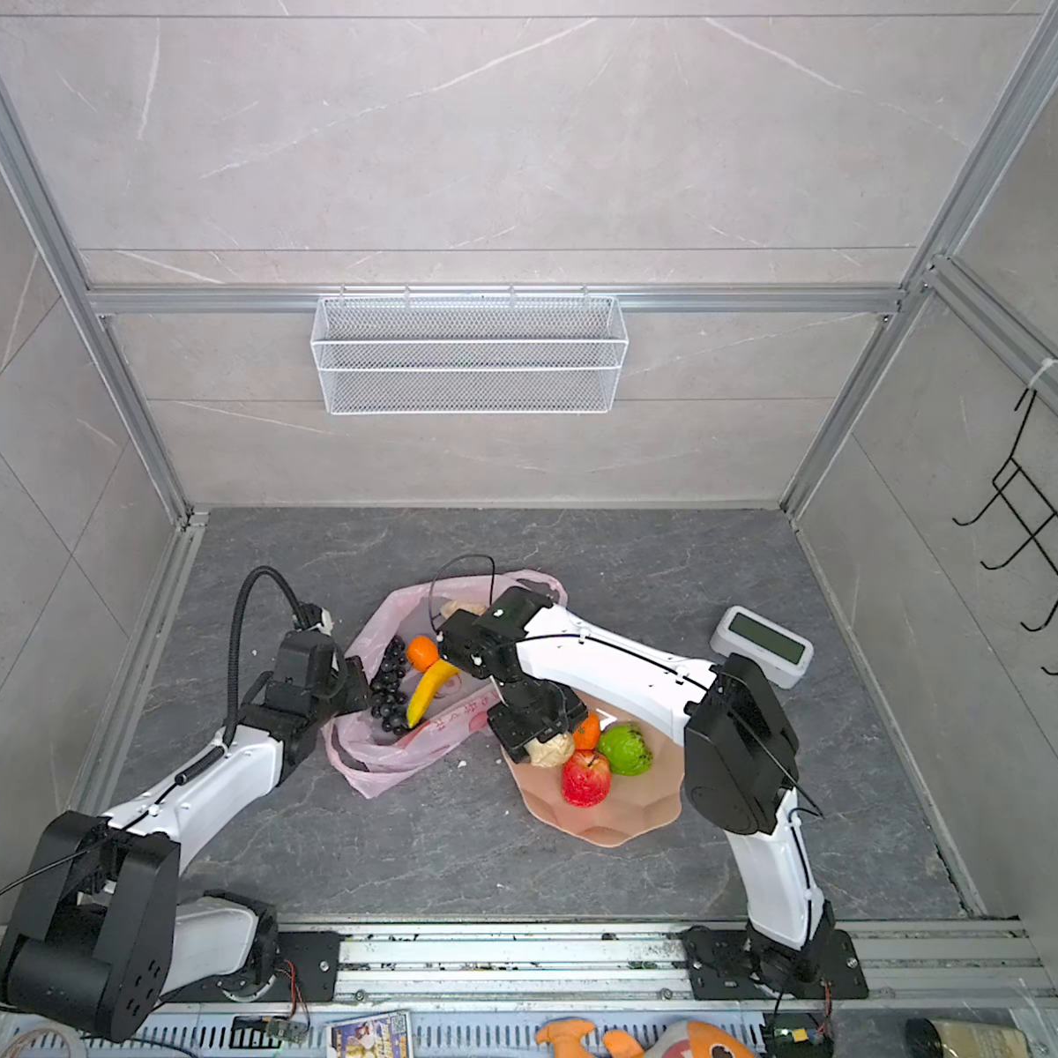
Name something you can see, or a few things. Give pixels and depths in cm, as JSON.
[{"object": "white wire mesh basket", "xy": [369, 361], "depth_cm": 90.1}]
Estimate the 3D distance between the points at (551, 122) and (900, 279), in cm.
56.7
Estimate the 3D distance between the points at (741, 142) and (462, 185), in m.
0.349
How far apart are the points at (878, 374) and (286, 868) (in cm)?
113.9
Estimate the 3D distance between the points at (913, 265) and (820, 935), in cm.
88.3
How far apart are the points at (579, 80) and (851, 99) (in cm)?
32.8
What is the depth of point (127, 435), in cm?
109.4
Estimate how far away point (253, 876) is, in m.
0.819
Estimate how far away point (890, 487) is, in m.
1.016
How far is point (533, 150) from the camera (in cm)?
79.9
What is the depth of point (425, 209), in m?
0.854
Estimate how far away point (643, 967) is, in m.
0.761
